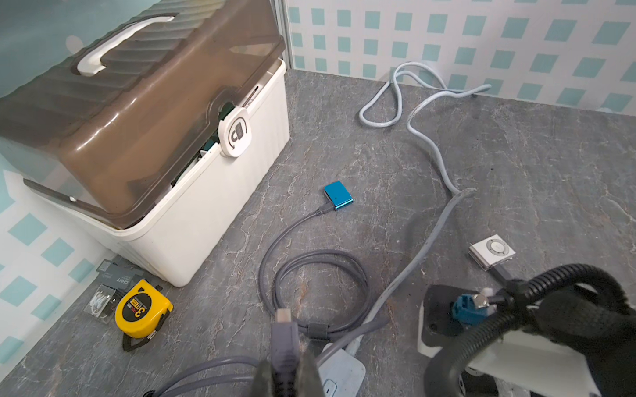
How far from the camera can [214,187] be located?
350mm

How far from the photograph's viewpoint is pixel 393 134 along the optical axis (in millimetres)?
534

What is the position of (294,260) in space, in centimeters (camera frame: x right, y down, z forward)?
(-3.3, 7.6, 38.2)

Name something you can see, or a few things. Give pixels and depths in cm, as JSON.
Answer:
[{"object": "white plastic box", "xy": [213, 212], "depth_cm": 36.5}, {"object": "cabled blue player", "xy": [338, 195], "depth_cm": 43.7}, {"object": "ribbed smoky-brown lid", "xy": [140, 93], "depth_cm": 24.7}]

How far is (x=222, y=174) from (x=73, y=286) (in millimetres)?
291

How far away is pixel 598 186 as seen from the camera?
436mm

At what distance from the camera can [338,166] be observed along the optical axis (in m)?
0.492

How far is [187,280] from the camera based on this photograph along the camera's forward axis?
0.359m

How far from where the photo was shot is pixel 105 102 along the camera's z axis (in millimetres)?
235

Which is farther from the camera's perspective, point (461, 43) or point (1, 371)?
point (461, 43)

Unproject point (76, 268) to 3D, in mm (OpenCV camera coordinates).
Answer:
(-360, 97, 393)

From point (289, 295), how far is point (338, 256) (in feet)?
0.261

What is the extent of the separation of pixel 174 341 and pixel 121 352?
0.064m

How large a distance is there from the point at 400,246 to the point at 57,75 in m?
0.432

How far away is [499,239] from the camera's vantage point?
0.379m

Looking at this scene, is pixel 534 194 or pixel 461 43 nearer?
pixel 534 194

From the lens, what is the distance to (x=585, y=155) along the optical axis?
0.475 metres

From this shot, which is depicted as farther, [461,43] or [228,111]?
[461,43]
